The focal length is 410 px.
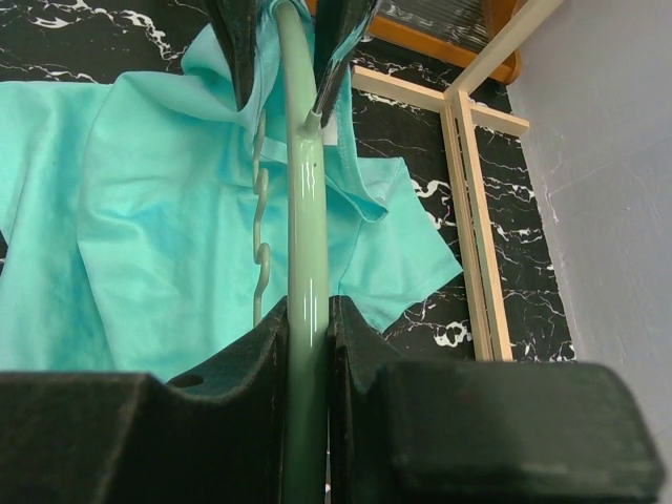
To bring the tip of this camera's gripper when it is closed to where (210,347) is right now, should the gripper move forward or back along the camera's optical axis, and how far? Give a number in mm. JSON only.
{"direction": "forward", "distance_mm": 151}

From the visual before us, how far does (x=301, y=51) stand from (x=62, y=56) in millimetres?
328

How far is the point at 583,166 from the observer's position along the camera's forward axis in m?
0.522

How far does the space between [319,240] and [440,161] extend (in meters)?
0.421

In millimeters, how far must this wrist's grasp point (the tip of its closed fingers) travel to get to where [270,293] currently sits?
205

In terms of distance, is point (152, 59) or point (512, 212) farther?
point (512, 212)

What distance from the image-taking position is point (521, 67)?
0.591 metres

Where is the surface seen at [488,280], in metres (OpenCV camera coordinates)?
(0.154, 0.025, 0.417)

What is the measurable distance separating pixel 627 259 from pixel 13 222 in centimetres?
59.2

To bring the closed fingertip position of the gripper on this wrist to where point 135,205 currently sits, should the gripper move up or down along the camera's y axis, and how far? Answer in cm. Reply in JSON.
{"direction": "up", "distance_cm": 5.2}

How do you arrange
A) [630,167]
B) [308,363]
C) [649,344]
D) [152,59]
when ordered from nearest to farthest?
1. [308,363]
2. [152,59]
3. [649,344]
4. [630,167]

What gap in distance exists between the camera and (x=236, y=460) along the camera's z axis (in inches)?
2.27

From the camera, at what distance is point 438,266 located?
0.442 m

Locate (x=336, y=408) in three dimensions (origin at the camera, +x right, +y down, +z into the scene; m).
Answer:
(0.000, 0.035, 0.095)

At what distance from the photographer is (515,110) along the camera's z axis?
1.978ft

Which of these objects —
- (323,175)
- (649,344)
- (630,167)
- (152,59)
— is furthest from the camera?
(630,167)

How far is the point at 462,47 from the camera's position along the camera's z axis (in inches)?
22.66

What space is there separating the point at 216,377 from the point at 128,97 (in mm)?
284

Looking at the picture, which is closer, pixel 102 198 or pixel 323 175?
pixel 323 175

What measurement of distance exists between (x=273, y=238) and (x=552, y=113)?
44.6 cm

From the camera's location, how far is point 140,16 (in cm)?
40.6

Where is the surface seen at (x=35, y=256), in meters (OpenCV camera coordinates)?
(-0.205, 0.001, 0.277)

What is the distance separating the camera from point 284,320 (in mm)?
115

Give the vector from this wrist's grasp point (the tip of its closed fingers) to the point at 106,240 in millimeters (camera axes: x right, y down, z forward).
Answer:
(-148, -27, 128)

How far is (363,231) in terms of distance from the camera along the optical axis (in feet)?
1.333

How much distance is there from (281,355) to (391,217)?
0.345 m

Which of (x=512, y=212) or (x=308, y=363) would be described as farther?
(x=512, y=212)
